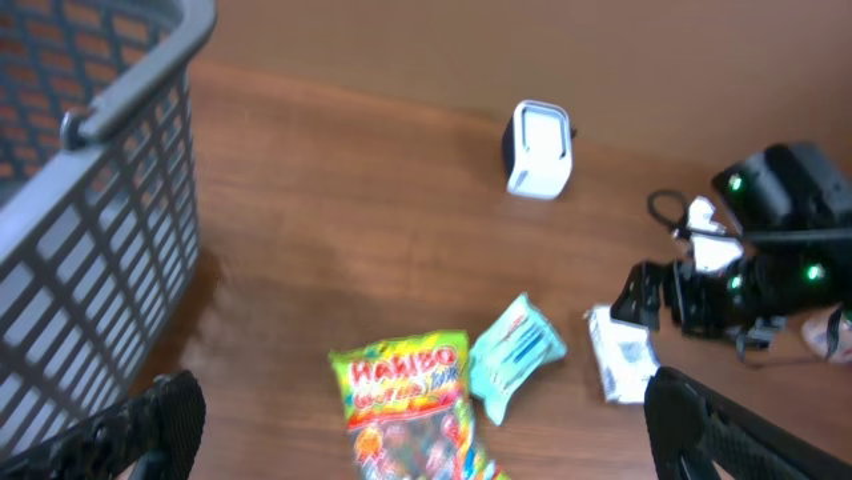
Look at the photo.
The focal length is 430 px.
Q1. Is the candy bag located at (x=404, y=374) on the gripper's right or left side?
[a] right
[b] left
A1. [b]

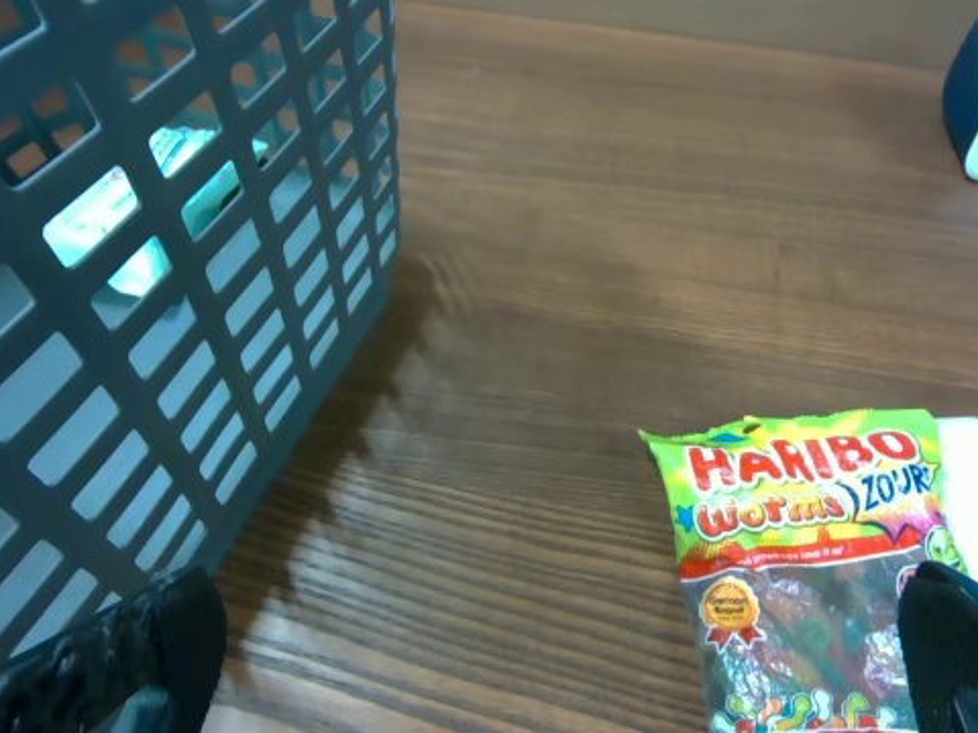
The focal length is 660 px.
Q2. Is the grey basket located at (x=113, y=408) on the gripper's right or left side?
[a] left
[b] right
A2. [a]

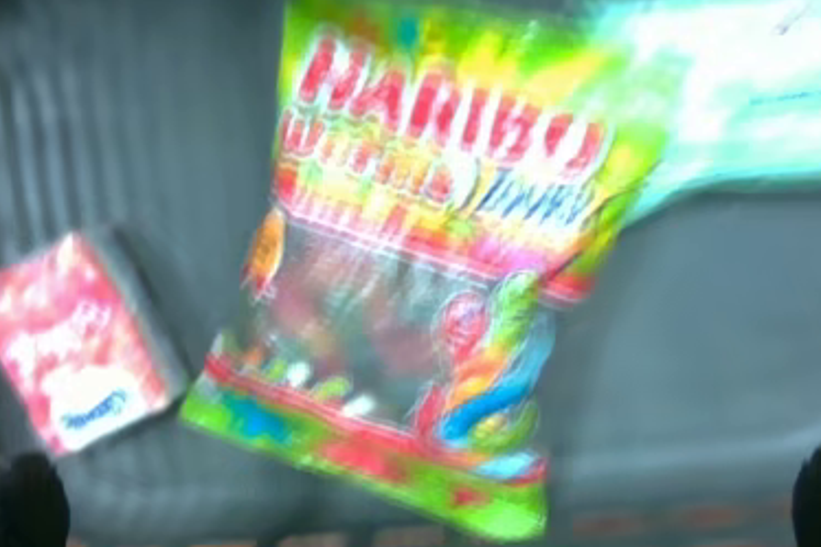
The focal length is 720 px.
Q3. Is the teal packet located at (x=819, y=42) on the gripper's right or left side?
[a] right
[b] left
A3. [a]

